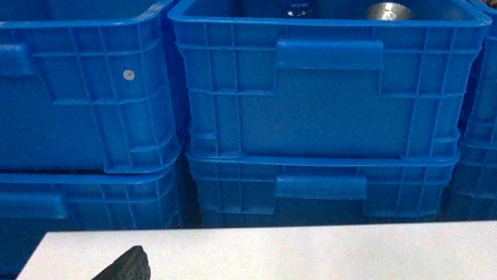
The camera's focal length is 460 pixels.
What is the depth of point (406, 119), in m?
0.487
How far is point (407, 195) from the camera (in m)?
0.535
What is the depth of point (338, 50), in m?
0.428
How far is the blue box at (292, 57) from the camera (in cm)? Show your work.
True span ~ 28.9 cm
Opposite edges: (184, 57), (475, 57)
Span in the image = 475 - 184 = 291 px
Depth = focal length * true span / span in the image = 460 * 28.9 / 291 = 45.7 cm
